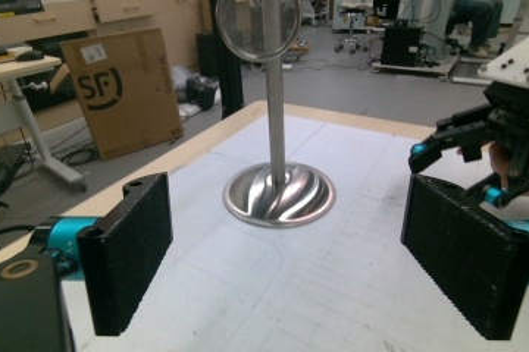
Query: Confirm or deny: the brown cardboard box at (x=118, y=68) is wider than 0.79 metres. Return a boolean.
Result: false
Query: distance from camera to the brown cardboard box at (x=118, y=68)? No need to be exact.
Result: Roughly 1.67 metres.
